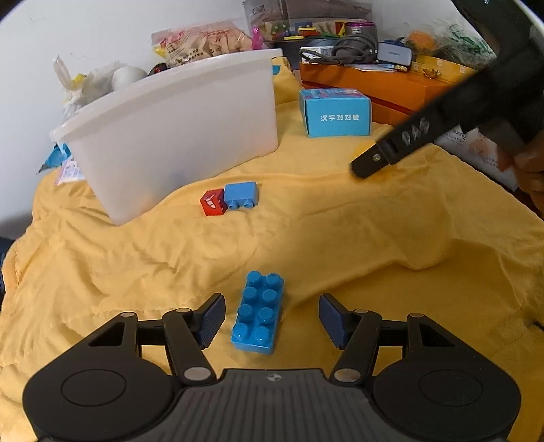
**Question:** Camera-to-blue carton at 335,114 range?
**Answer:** 12.4 inches.

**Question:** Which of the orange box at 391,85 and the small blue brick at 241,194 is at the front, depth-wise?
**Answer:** The small blue brick.

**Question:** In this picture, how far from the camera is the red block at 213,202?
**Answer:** 9.0 inches.

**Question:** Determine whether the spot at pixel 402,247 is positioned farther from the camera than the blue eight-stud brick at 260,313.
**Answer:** Yes.

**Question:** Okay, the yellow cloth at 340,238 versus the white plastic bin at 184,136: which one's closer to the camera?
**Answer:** The yellow cloth.

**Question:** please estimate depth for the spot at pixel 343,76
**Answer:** 14.6 inches.

